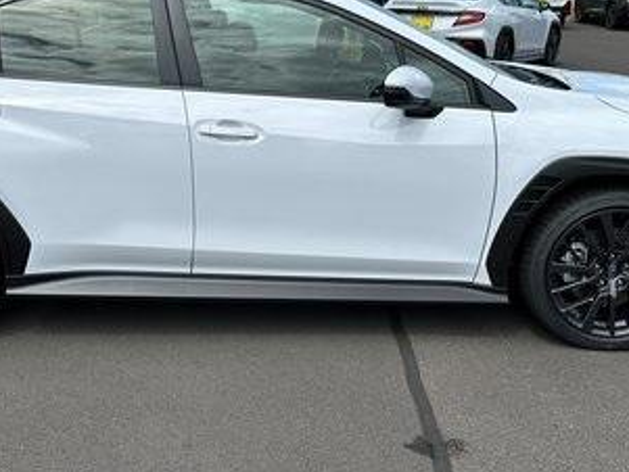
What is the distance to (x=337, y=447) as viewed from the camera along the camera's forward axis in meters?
3.52

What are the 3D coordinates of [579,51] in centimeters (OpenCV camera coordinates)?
(542, -379, 2072)

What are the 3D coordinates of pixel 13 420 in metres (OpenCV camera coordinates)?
(-1.10, 0.67, 3.64)

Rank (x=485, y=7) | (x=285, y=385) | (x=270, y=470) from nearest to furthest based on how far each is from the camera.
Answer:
(x=270, y=470) < (x=285, y=385) < (x=485, y=7)

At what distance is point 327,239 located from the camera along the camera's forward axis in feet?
13.7

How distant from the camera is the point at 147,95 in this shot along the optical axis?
4.05 m

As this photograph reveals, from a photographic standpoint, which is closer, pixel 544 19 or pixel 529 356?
pixel 529 356

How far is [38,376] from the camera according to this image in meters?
4.00

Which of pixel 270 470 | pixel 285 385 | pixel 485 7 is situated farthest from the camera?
pixel 485 7

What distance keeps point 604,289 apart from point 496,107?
913mm

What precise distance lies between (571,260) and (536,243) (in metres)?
0.18

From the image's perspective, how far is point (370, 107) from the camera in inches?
161

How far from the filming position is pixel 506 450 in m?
3.55

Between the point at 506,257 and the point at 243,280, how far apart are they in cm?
111

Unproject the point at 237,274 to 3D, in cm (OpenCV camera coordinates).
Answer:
(-33, 16, 423)

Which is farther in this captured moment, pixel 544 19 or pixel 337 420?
pixel 544 19

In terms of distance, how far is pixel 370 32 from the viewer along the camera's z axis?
4.16 m

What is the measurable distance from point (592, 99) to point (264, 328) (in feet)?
5.76

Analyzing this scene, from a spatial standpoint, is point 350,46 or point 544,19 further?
point 544,19

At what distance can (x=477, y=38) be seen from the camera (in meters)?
13.0

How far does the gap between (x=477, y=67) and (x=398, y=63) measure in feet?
1.12

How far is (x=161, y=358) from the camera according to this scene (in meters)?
4.21

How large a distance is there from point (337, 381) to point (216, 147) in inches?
41.5
